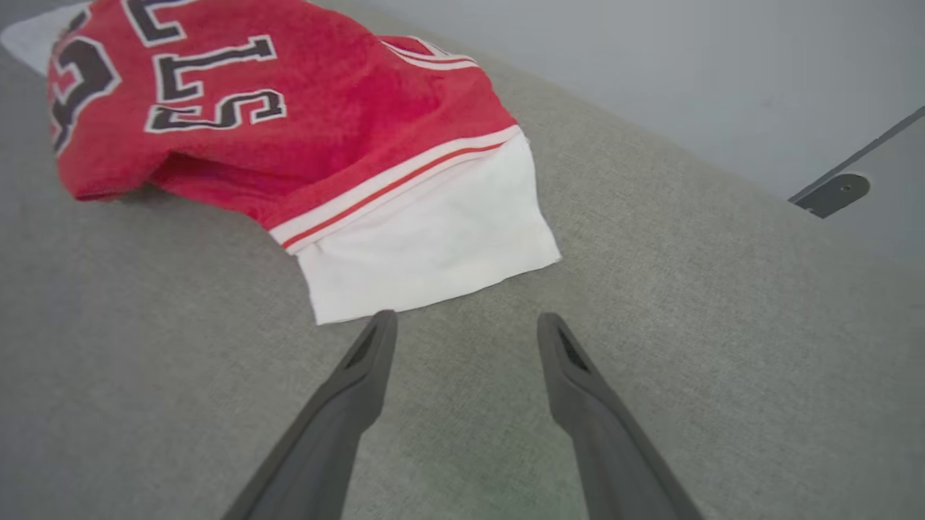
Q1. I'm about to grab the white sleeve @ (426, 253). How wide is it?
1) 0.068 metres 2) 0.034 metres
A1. 1

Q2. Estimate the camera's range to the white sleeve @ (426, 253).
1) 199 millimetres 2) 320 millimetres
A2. 1

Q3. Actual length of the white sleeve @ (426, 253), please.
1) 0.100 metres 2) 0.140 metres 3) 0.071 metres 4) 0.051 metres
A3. 2

